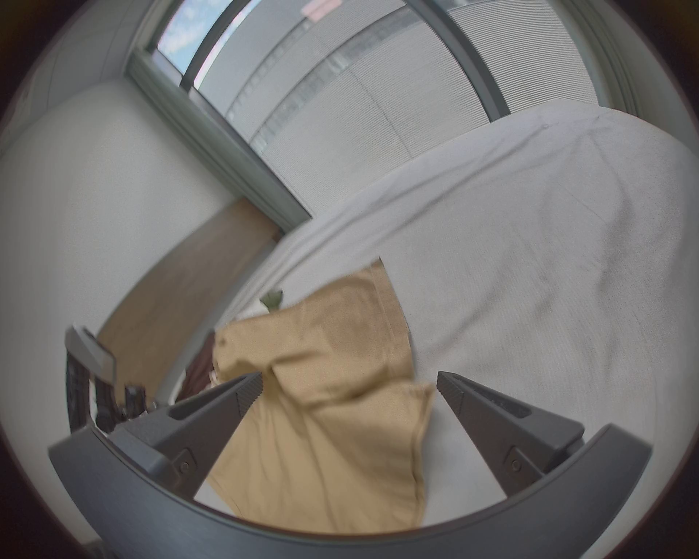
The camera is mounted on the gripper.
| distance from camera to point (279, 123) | 955 millimetres |
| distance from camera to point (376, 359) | 192 millimetres |
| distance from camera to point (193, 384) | 410 millimetres |
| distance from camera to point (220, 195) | 1178 millimetres |
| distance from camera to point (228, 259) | 1046 millimetres |
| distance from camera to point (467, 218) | 267 millimetres |
